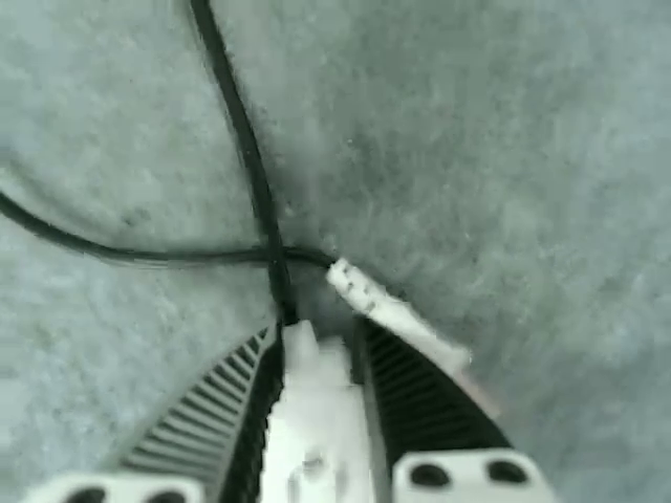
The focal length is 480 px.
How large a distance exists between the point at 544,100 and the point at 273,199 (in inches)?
2.59

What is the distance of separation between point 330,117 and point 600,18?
0.061 meters

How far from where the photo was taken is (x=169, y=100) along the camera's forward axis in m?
0.106

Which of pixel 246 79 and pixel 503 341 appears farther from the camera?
pixel 503 341

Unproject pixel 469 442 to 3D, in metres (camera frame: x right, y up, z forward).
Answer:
(0.024, -0.032, 0.078)

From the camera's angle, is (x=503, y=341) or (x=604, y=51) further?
(x=503, y=341)

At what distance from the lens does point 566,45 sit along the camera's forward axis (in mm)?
104

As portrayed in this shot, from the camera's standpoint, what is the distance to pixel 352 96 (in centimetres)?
10.7

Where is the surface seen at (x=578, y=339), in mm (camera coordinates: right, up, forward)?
(69, -25, 130)

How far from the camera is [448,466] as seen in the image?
71mm

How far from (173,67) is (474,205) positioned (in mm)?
76

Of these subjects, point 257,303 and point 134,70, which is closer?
point 134,70

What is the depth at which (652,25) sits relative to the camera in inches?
4.03

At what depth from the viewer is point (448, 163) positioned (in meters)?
0.112

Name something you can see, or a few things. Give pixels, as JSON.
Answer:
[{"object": "white plug", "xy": [312, 383]}]

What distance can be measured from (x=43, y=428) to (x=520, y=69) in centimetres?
15.7

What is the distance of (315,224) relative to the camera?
0.117m

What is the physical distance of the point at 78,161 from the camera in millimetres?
111
